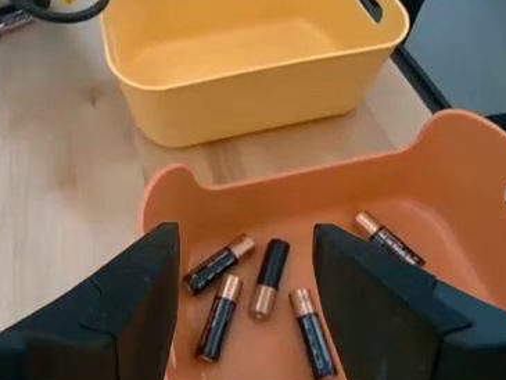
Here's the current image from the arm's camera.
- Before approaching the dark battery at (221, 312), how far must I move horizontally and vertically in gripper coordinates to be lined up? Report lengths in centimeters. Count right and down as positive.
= [-0.7, 11.4]
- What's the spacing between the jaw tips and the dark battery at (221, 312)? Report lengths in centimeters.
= 16.4
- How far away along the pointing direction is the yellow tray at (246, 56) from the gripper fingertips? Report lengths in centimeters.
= 31.1
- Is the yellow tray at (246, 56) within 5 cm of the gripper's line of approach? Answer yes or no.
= Yes
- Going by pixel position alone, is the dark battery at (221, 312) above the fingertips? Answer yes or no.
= No
